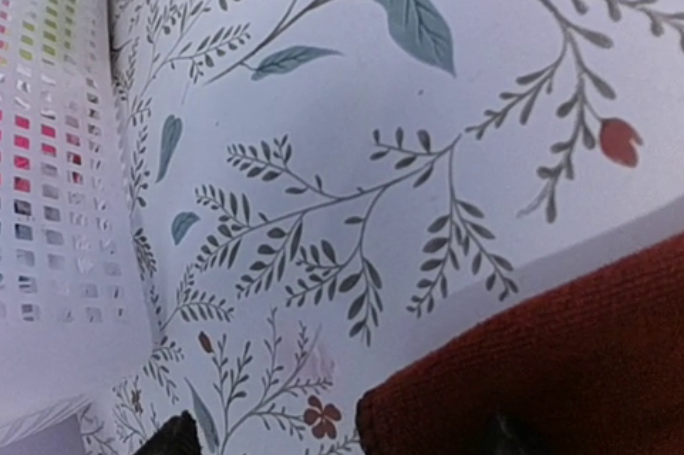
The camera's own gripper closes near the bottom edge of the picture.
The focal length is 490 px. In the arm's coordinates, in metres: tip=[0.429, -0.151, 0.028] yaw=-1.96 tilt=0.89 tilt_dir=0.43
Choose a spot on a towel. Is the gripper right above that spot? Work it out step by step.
Towel: pixel (652, 370)
Spot straight below the gripper: (367, 431)
Gap right in the picture ≈ 0.058 m
Gap up in the picture ≈ 0.019 m
Picture right, in the arm's axes = (cos(yaw), sin(yaw)) = (cos(-1.96), sin(-1.96)) = (-0.379, -0.925)
Picture up, in the arm's axes = (-sin(yaw), cos(yaw)) = (0.925, -0.379)
Move = gap right × picture right + gap up × picture up = 0.058 × (-0.379, -0.925) + 0.019 × (0.925, -0.379) = (-0.004, -0.061) m
New position = tip + move = (0.429, -0.151) + (-0.004, -0.061) = (0.425, -0.212) m
Distance to move = √((-0.004)² + (-0.061)²) = 0.061 m
Lined up (within 0.02 m)? 0.061 ≥ 0.02, so no
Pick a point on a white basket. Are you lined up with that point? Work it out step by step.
White basket: pixel (29, 320)
Spot straight below the gripper: (367, 431)
Gap right in the picture ≈ -0.112 m
Gap up in the picture ≈ 0.015 m
Picture right, in the arm's axes = (cos(yaw), sin(yaw)) = (cos(-1.96), sin(-1.96)) = (-0.379, -0.925)
Picture up, in the arm's axes = (-sin(yaw), cos(yaw)) = (0.925, -0.379)
Move = gap right × picture right + gap up × picture up = -0.112 × (-0.379, -0.925) + 0.015 × (0.925, -0.379) = (0.056, 0.098) m
New position = tip + move = (0.429, -0.151) + (0.056, 0.098) = (0.485, -0.053) m
Distance to move = √(0.056² + 0.098²) = 0.113 m
Lined up (within 0.02 m)? 0.113 ≥ 0.02, so no
